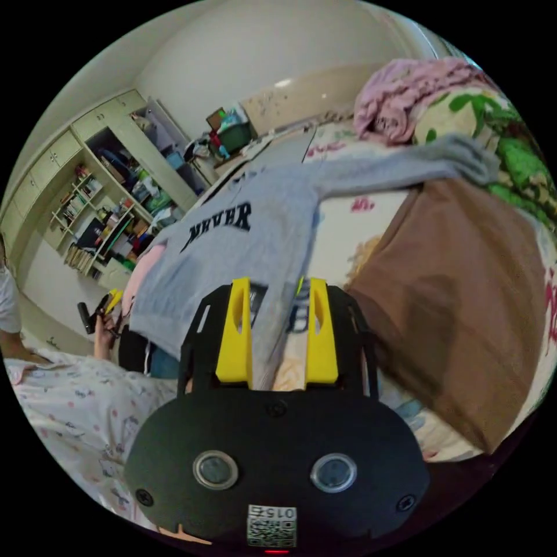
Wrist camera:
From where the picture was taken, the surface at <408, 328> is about 0.143 meters away.
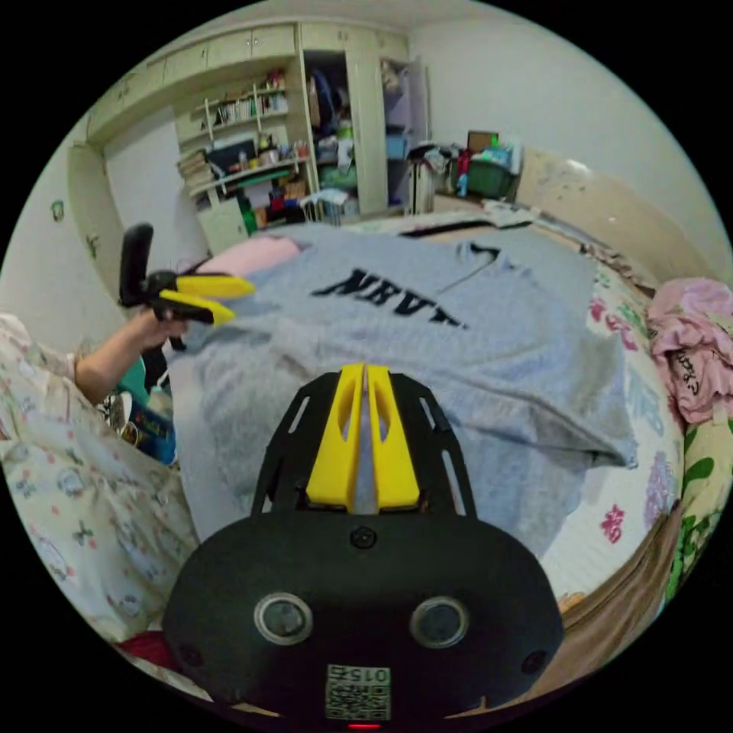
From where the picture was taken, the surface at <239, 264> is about 0.454 meters away.
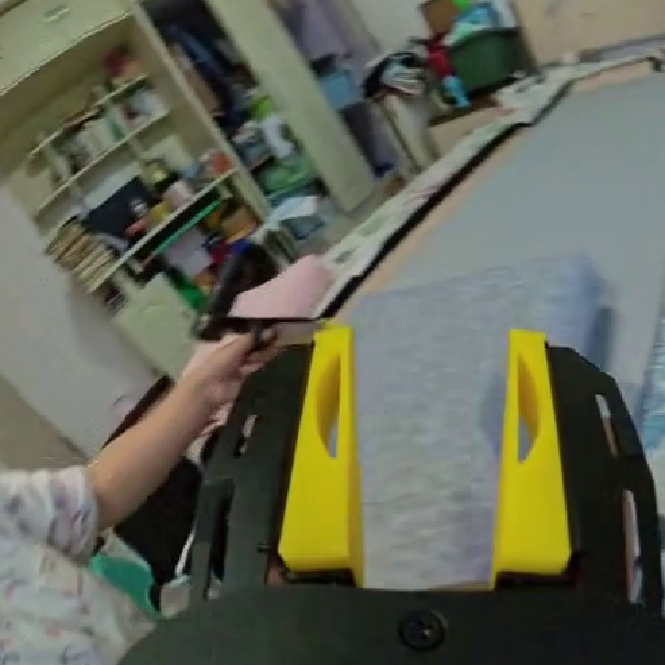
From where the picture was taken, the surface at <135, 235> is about 2.473 meters away.
